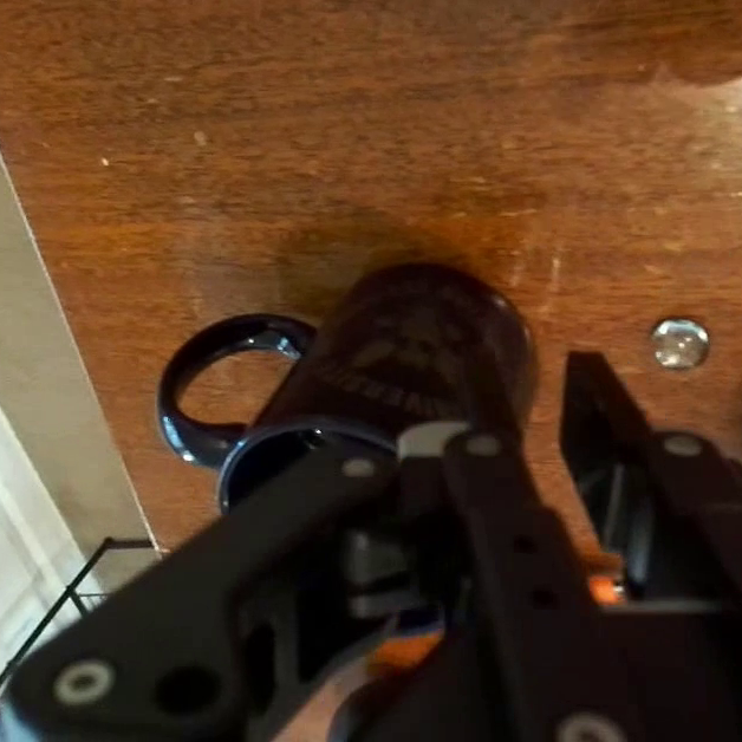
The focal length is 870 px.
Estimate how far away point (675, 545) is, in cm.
10.8
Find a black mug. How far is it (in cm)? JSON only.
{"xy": [423, 332], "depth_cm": 26.6}
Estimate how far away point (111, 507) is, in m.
1.693
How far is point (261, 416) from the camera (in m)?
0.249
